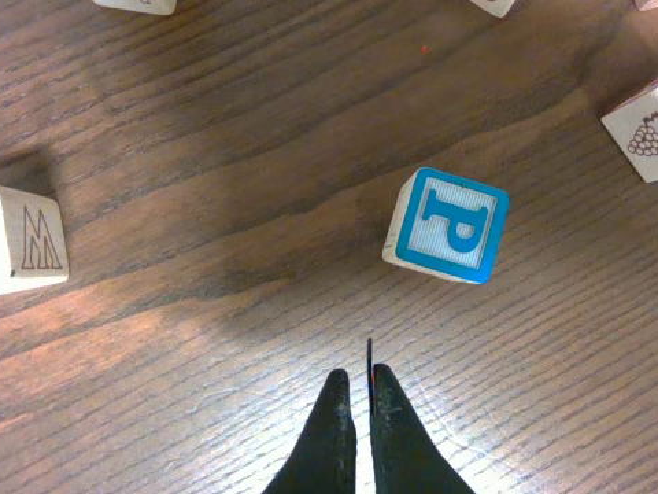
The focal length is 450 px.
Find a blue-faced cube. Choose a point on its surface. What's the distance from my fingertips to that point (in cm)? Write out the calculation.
Where the fingertips would meet: pixel (350, 408), depth ≈ 9.5 cm
Blue-faced cube: pixel (451, 210), depth ≈ 13.4 cm
Forward = object depth - fingertip depth = 13.4 - 9.5 = 3.9 cm
Right of the fingertips ≈ 3.0 cm
Down from the fingertips ≈ -4.5 cm
Distance = √(forward² + right² + down²) = √(3.9² + 3.0² + (-4.5)²) = 6.7 cm
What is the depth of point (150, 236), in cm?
16.0
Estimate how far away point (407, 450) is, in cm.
6.1
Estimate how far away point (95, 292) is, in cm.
15.7
